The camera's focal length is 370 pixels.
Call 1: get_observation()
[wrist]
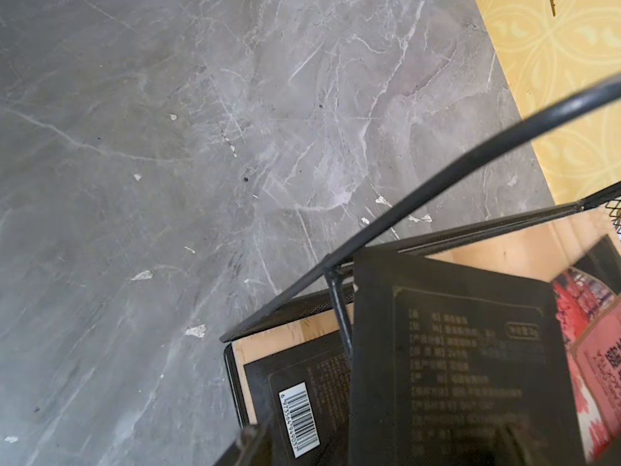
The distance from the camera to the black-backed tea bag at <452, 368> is 10 cm.
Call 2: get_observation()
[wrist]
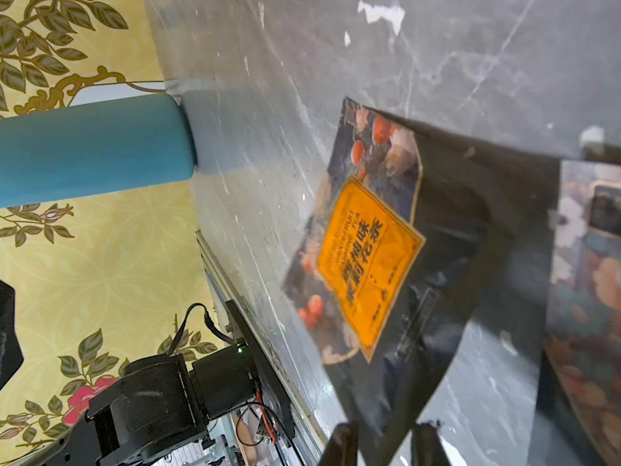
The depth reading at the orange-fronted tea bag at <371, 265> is 10 cm.
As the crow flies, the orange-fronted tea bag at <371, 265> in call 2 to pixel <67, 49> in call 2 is 61 cm.
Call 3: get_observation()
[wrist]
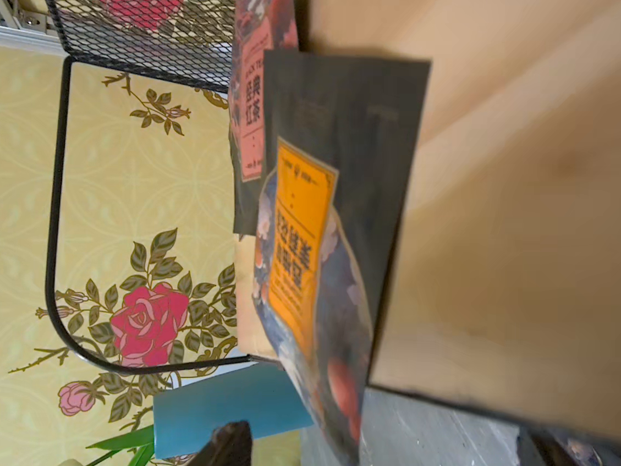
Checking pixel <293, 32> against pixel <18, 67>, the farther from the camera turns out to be pixel <18, 67>.
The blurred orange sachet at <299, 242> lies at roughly 10 cm from the camera.
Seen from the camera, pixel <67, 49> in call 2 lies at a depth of 55 cm.
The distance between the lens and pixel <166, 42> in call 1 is 30 cm.
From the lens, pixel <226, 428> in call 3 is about 10 cm away.
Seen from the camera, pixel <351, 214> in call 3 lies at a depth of 7 cm.
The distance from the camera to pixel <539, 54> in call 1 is 44 cm.
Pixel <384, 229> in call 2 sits 10 cm from the camera.
